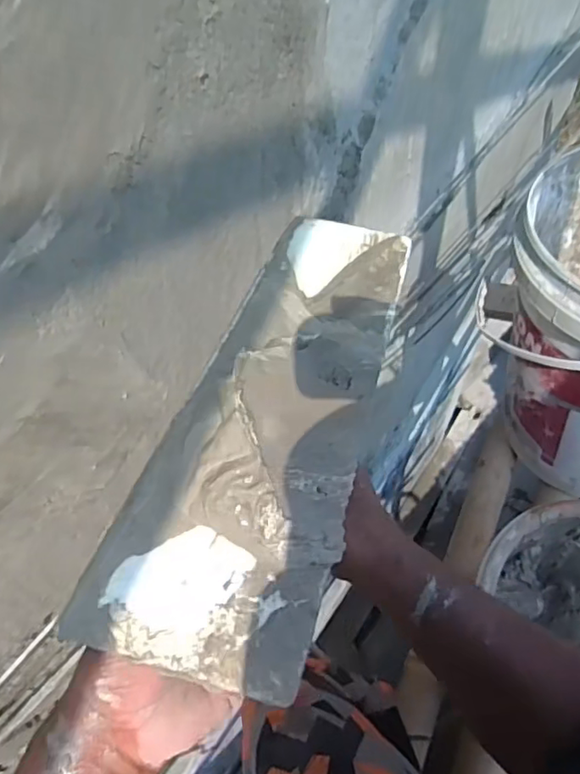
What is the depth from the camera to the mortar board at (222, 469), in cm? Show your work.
Edges: (322, 221), (171, 675)
Physical span across the line of sight ≈ 26.1 cm
Apparent span = √((322 - 171)² + (675 - 221)²) = 478 px
Focal length ≈ 590 px
Distance = focal length · physical span / apparent span = 590 · 26.1 / 478 = 32.2 cm
